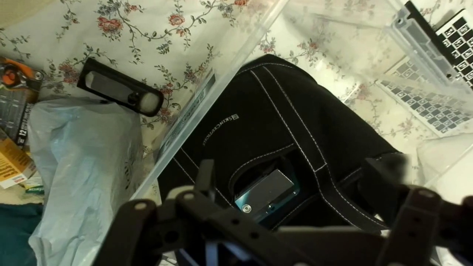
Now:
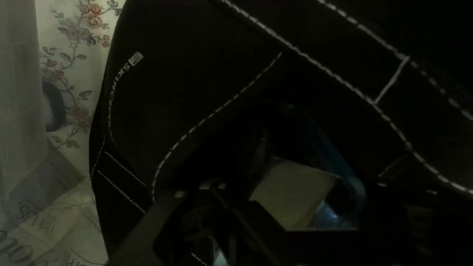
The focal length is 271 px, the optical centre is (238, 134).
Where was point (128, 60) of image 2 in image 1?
[231, 116]
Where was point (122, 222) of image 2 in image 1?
[174, 180]
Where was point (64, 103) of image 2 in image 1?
[161, 104]
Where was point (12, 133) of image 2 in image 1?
[174, 125]
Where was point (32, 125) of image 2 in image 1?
[174, 121]
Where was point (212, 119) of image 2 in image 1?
[265, 154]
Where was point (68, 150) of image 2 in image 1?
[146, 128]
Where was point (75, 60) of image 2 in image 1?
[181, 87]
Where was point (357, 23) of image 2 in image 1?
[318, 147]
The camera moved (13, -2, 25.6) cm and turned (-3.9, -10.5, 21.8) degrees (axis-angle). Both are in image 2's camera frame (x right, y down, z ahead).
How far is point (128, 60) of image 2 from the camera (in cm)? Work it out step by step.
Same point in image 1: (231, 116)
Lens distortion: small
Without the rotation = (231, 116) rotated by (3.9, 10.5, -21.8) degrees = (270, 92)
Disparity in x = 270 - 128 = 142 px
Pixels from centre = 270 - 238 = 32 px
Depth = (focal length × move right - pixels from centre × move ahead) / disparity = (271 × 13 - 32 × 25.6) / 142 = (3523 - 819.2) / 142 = 2703.8 / 142 = 19.0 cm
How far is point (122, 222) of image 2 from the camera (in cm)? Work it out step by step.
Same point in image 1: (174, 180)
Lens distortion: small
Without the rotation = (174, 180) rotated by (3.9, 10.5, -21.8) degrees = (241, 171)
Disparity in x = 241 - 122 = 119 px
Pixels from centre = 241 - 238 = 3 px
Depth = (focal length × move right - pixels from centre × move ahead) / disparity = (271 × 13 - 3 × 25.6) / 119 = (3523 - 76.8) / 119 = 3446.2 / 119 = 29.0 cm
